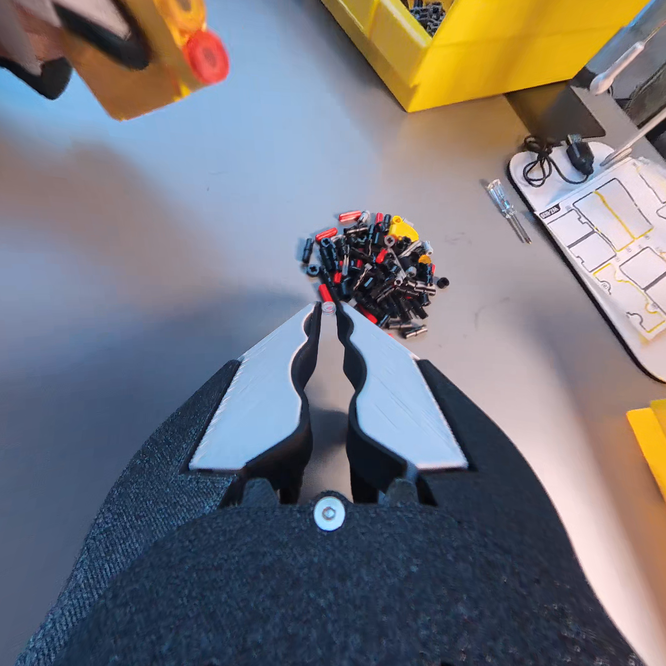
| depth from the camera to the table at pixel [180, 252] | 6 inches |
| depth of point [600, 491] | 7 inches |
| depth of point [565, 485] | 7 inches |
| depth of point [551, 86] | 13 inches |
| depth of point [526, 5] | 8 inches |
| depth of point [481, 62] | 9 inches |
